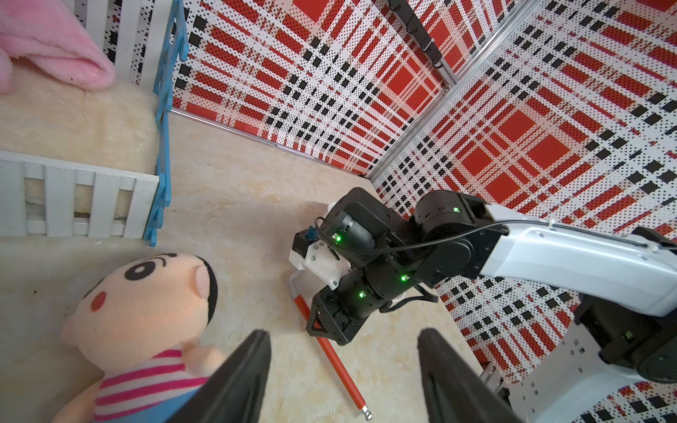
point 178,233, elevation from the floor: 0.0 centimeters
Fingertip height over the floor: 25.8 centimeters
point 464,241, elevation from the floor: 28.5 centimeters
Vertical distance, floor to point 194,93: 2.5 centimeters
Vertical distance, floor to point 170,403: 7.7 centimeters
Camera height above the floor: 33.5 centimeters
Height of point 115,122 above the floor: 9.0 centimeters
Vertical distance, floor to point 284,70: 17.2 centimeters
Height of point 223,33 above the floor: 17.0 centimeters
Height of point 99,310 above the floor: 8.3 centimeters
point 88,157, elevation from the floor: 8.0 centimeters
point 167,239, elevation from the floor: 0.0 centimeters
